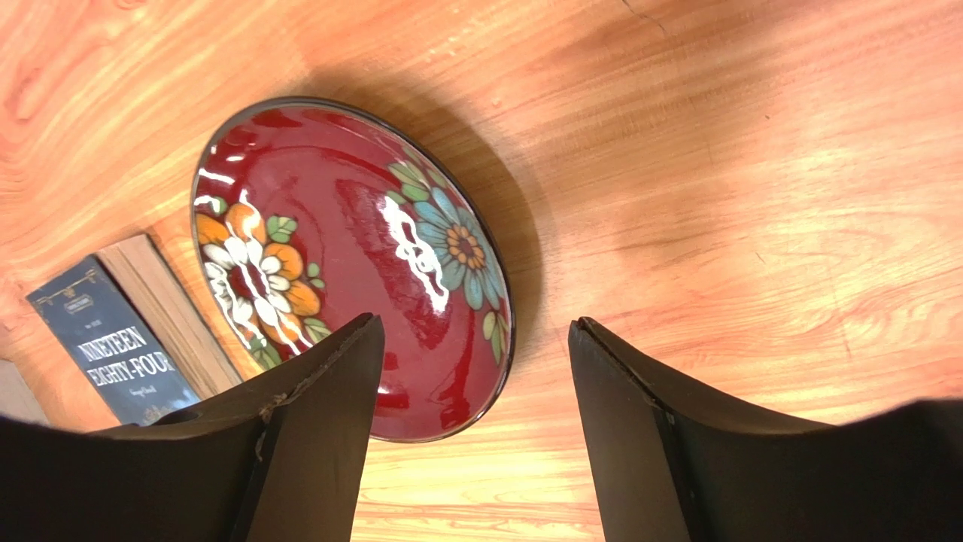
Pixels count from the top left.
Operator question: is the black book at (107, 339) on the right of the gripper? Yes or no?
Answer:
No
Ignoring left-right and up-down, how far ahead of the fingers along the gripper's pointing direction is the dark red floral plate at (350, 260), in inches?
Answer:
2.1 in
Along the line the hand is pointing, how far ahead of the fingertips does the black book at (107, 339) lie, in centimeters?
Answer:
7.5 cm
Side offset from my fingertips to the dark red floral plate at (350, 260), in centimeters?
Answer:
5.3 cm to the left
